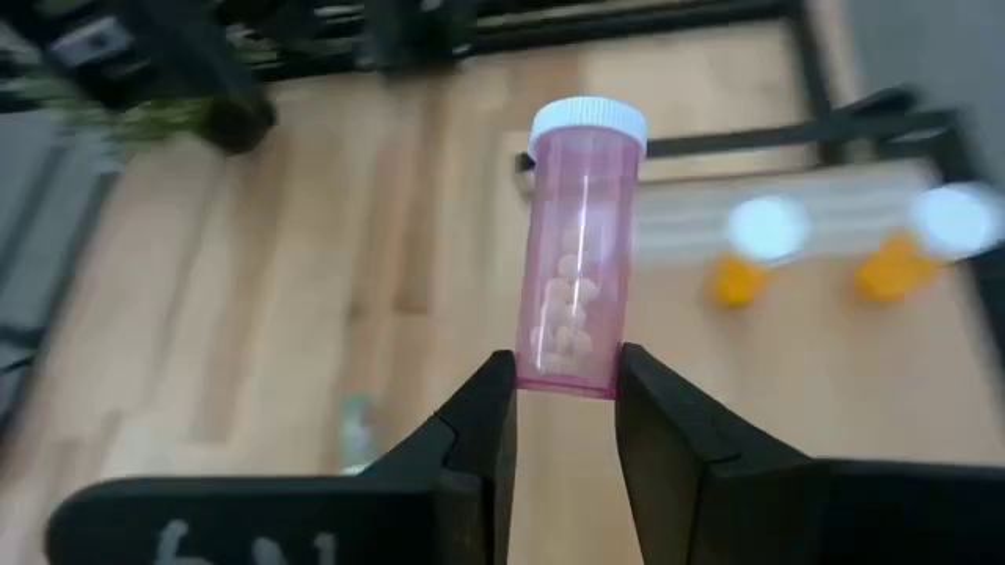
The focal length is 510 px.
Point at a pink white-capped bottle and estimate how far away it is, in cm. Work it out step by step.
Position in the image: (580, 250)
Edges: (557, 390), (592, 96)
Size in the image = sqrt((592 - 557)**2 + (390 - 96)**2) = 296 px
Actual size ~ 6.3 cm
Depth = focal length * actual size / size in the image = 510 * 6.3 / 296 = 10.9 cm
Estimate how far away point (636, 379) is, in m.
0.089
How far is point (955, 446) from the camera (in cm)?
20.1
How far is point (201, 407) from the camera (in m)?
0.444
